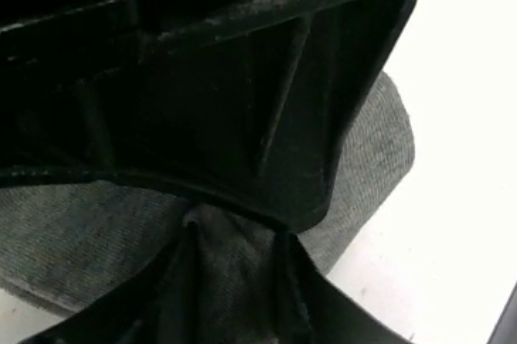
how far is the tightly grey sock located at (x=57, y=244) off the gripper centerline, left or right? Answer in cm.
4.8 left
